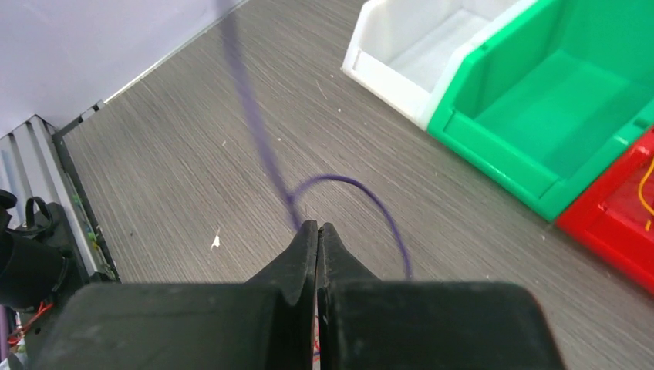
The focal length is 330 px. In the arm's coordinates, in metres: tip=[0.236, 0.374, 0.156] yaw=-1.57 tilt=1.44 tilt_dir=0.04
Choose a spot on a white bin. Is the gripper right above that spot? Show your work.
White bin: pixel (416, 36)
Going straight down, the gripper lands at: (362, 303)
Error right in the image ≈ 0.085 m
Error up in the image ≈ 0.282 m
Image right, in the arm's axes = (cos(yaw), sin(yaw)) = (cos(-1.57), sin(-1.57)) = (0.001, -1.000)
Image up, in the arm's axes = (-sin(yaw), cos(yaw)) = (1.000, 0.001)
Move = error right · image right + error up · image up = 0.085 · (0.001, -1.000) + 0.282 · (1.000, 0.001) = (0.282, -0.085) m
Goal = tip + move = (0.236, 0.374) + (0.282, -0.085) = (0.518, 0.289) m
Distance to move = √(0.282² + (-0.085)²) = 0.295 m
Lined up (within 0.02 m)? 0.295 ≥ 0.02, so no
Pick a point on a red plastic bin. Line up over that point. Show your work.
Red plastic bin: pixel (607, 220)
Going straight down, the gripper lands at: (362, 303)
Error right in the image ≈ 0.164 m
Error up in the image ≈ 0.029 m
Image right, in the arm's axes = (cos(yaw), sin(yaw)) = (cos(-1.57), sin(-1.57)) = (0.001, -1.000)
Image up, in the arm's axes = (-sin(yaw), cos(yaw)) = (1.000, 0.001)
Move = error right · image right + error up · image up = 0.164 · (0.001, -1.000) + 0.029 · (1.000, 0.001) = (0.029, -0.164) m
Goal = tip + move = (0.236, 0.374) + (0.029, -0.164) = (0.265, 0.210) m
Distance to move = √(0.029² + (-0.164)²) = 0.167 m
Lined up to begin with (within 0.02 m)? 0.167 ≥ 0.02, so no
